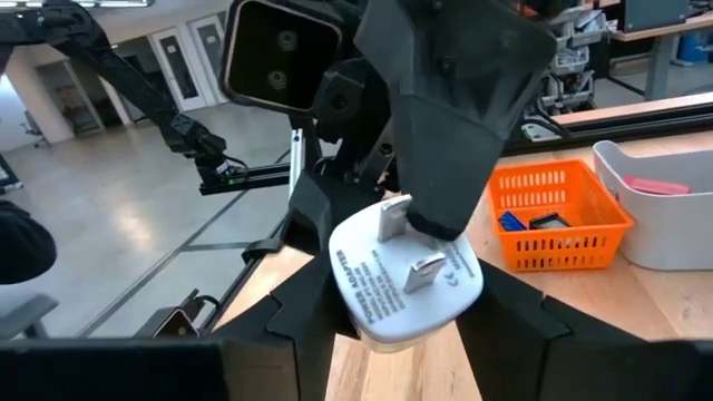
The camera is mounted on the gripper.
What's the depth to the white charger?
8.0 cm

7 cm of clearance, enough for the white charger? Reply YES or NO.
YES

